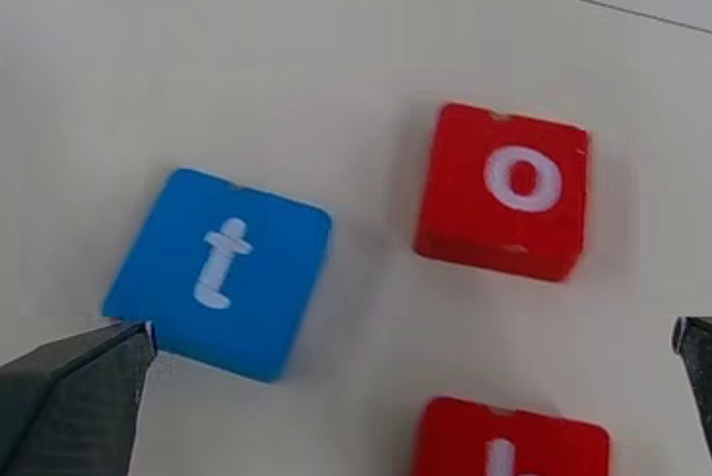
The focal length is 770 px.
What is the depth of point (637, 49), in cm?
17.4
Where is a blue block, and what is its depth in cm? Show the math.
Position in the image: (222, 267)
Edge pixels: (134, 243), (307, 300)
Apparent size = sqrt((307 - 134)^2 + (300 - 243)^2) = 182 px
True size: about 3.2 cm
Distance from the camera = focal length * true size / apparent size = 770 * 3.2 / 182 = 13.5 cm
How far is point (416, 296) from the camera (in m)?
0.140
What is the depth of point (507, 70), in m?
0.167
